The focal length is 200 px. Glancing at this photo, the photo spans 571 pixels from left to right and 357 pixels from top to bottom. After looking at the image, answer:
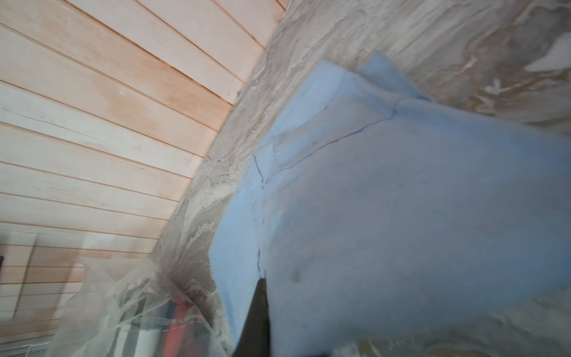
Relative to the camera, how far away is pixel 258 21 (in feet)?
1.07

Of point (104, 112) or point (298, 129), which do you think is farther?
point (104, 112)

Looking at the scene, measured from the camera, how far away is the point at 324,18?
26.1 cm

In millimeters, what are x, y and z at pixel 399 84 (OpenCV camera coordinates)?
(102, -70, 162)

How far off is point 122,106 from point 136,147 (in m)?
0.08

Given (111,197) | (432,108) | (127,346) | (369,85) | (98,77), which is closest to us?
(432,108)

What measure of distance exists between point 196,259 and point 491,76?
41.8cm

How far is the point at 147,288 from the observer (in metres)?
0.28

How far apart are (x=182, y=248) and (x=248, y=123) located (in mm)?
284

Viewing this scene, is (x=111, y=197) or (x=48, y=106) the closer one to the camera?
(x=48, y=106)

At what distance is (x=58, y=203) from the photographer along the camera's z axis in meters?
0.41

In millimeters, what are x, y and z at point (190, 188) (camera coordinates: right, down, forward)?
(-198, 27, 472)

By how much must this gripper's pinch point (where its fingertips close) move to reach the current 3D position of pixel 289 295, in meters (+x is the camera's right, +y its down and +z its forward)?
(0.007, 0.009, 0.011)

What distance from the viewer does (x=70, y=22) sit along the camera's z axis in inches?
10.44

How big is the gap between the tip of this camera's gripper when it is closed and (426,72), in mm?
181

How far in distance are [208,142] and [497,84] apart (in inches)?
16.55

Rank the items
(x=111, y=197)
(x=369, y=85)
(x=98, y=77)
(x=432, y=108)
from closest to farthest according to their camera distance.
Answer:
(x=432, y=108)
(x=369, y=85)
(x=98, y=77)
(x=111, y=197)

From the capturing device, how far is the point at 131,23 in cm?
28.3

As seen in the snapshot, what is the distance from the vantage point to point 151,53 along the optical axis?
31.1 cm

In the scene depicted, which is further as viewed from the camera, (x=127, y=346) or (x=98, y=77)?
(x=98, y=77)

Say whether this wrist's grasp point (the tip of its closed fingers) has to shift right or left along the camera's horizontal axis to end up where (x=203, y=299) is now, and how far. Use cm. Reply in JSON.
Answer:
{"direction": "left", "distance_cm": 11.4}

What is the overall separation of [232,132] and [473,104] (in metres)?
0.33

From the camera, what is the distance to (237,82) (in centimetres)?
37.6

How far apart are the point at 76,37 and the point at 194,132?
19.9 cm

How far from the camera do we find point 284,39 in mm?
323

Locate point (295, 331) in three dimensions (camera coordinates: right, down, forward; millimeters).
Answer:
(7, 46, 64)

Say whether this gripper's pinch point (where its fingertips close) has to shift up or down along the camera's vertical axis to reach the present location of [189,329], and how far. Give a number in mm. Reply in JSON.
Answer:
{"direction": "down", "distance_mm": 127}
